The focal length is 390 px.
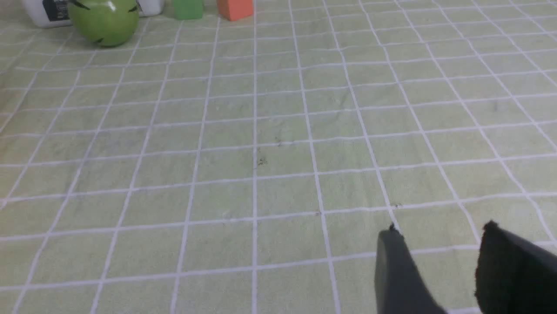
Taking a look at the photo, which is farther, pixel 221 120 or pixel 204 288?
pixel 221 120

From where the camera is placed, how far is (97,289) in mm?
248

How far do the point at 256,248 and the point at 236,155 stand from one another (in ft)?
0.31

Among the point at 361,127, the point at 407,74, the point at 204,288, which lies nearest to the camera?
the point at 204,288

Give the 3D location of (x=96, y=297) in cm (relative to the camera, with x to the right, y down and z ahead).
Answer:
(-11.7, 8.2, 24.4)

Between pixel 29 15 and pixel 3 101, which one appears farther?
pixel 29 15

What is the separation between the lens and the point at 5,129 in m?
0.38

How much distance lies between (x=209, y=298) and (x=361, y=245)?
0.335ft

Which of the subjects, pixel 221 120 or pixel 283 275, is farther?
pixel 221 120

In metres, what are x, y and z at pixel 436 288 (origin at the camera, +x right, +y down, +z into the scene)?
(0.089, 0.074, 0.235)

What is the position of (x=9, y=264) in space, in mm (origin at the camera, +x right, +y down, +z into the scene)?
(-186, 67, 264)

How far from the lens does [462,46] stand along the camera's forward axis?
44.0cm

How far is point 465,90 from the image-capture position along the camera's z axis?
1.245ft

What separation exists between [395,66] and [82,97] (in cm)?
32.6

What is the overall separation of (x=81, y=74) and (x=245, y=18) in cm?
21.5

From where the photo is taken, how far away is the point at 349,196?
291 millimetres

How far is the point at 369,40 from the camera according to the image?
46.2 cm

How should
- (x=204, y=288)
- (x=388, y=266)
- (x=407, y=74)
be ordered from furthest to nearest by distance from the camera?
(x=407, y=74), (x=204, y=288), (x=388, y=266)

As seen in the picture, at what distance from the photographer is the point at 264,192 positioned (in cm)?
29.8

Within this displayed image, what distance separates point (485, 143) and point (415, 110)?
0.218 ft

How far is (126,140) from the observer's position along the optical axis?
35.3 cm

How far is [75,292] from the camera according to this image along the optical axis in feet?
0.81

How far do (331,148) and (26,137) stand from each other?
0.918 feet
